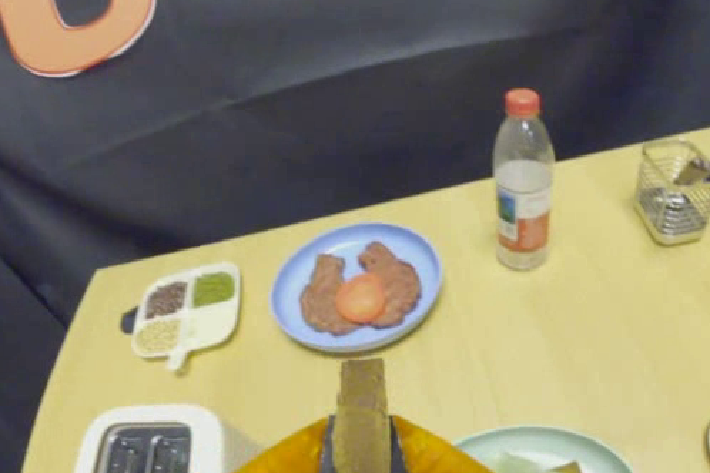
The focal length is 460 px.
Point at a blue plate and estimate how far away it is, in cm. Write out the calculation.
Pixel: (342, 242)
Endpoints: (280, 326), (434, 250)
Size in pixels = √((434 − 280)² + (326 − 250)²) = 172 px
Physical size ≈ 21.3 cm
Distance from the camera = focal length × physical size ÷ size in pixels = 460 × 21.3 ÷ 172 = 57.0 cm
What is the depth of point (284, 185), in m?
0.791
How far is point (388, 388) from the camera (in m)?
0.437
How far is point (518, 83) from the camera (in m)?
0.731
